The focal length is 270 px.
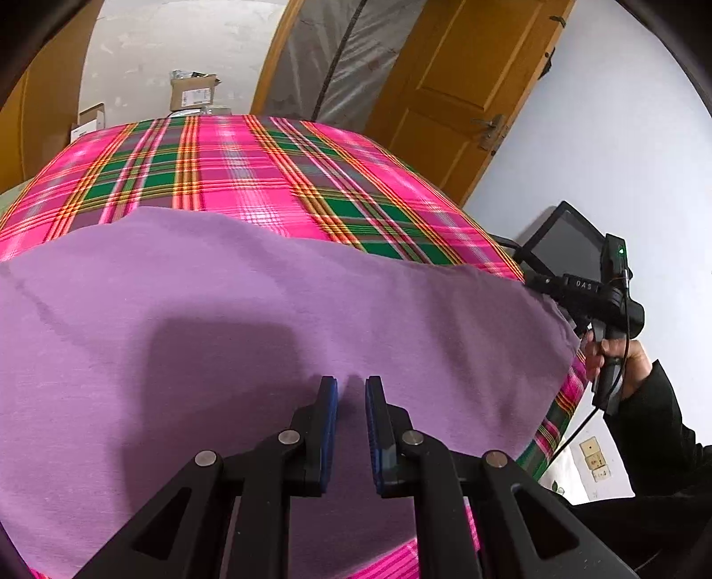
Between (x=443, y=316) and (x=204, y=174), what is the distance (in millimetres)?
288

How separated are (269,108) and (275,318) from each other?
166.3cm

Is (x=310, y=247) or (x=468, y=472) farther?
(x=310, y=247)

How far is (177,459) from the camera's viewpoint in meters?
0.088

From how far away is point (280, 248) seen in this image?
18.1cm

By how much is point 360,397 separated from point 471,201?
1348mm

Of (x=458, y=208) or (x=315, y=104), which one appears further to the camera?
(x=315, y=104)

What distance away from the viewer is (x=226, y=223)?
0.177 m

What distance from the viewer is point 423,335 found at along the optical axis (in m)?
0.184

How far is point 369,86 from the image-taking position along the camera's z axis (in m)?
1.333

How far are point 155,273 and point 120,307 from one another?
33mm

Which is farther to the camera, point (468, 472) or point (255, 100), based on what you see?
point (255, 100)

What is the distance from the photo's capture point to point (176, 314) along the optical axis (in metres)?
0.129

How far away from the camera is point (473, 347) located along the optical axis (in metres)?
0.194

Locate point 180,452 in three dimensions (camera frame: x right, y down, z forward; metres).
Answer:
(-0.076, 0.061, 0.091)

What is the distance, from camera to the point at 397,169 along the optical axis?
481 millimetres

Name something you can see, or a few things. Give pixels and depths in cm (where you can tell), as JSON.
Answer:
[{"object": "purple cloth", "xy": [276, 321], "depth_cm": 14.9}, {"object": "orange door", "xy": [459, 89], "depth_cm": 88.3}, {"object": "dark screen", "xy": [565, 241], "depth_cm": 81.8}, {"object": "grey plastic sheet", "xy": [338, 58]}]

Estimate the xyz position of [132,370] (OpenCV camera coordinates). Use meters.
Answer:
(-0.110, 0.029, 0.101)
